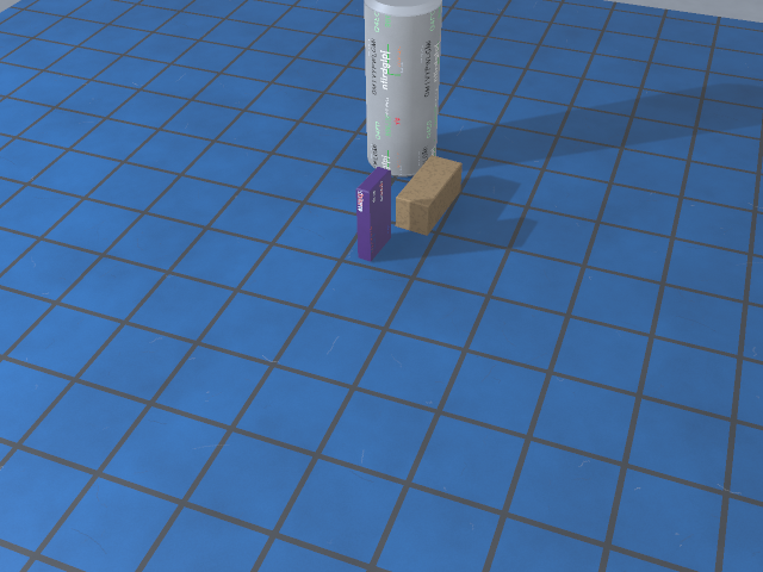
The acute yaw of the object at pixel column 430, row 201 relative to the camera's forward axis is 27 degrees.
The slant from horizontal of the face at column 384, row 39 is 90 degrees.
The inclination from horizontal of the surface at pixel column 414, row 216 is 90 degrees.
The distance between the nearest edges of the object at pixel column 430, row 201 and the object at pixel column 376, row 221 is 14mm.
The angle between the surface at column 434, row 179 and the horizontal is 0 degrees.
